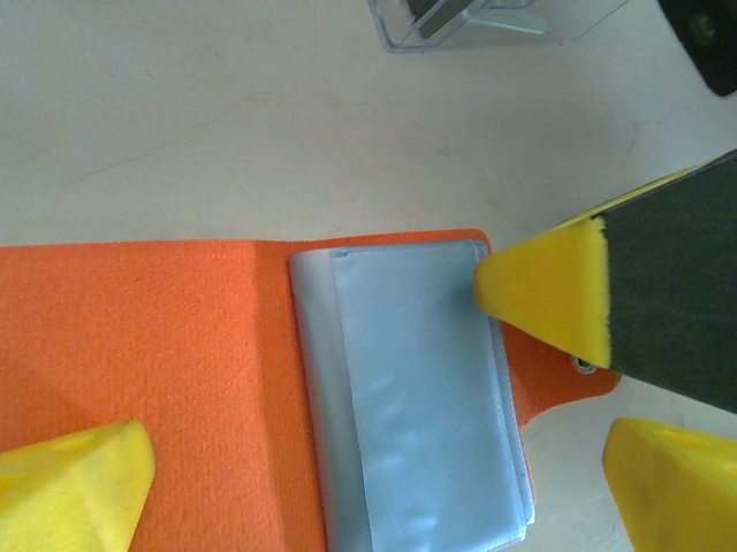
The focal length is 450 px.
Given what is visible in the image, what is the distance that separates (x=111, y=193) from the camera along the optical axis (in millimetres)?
116

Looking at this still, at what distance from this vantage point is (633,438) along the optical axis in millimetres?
83

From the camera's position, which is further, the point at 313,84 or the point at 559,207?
the point at 559,207

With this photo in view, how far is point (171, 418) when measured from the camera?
0.113 meters

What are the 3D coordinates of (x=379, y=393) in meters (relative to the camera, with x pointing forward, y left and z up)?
(0.128, -0.003, -0.034)

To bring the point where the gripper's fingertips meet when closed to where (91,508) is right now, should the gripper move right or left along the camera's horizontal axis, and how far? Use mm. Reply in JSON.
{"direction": "left", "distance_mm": 49}

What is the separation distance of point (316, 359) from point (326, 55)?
0.326 feet

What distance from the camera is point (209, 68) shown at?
13.2 cm

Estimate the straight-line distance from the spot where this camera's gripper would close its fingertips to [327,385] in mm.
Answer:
34

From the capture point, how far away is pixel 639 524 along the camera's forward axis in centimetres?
8.3

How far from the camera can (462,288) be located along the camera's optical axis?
146 millimetres

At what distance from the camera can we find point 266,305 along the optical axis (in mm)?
128

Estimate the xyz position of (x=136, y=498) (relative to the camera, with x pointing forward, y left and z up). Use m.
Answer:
(0.090, 0.047, -0.045)

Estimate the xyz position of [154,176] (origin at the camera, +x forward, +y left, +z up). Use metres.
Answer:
(0.121, 0.058, 0.027)

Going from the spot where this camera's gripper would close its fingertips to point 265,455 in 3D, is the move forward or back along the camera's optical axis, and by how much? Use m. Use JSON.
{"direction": "forward", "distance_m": 0.028}

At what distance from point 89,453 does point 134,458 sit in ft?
0.044

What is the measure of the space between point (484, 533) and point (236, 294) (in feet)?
0.330

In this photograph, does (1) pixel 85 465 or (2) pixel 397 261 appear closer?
(1) pixel 85 465

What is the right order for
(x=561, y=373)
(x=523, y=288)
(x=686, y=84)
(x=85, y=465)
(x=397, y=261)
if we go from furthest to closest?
1. (x=686, y=84)
2. (x=561, y=373)
3. (x=397, y=261)
4. (x=523, y=288)
5. (x=85, y=465)

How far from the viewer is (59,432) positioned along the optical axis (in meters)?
0.103

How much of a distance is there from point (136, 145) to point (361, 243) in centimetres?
6.9

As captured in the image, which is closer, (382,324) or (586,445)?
(382,324)

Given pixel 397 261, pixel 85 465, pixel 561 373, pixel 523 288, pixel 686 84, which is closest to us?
pixel 85 465

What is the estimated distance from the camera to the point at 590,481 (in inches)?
6.79

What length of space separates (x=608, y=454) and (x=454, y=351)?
0.055m

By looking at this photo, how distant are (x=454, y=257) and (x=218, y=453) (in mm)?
90

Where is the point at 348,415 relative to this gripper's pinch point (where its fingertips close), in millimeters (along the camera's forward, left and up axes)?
(31, 7, -4)
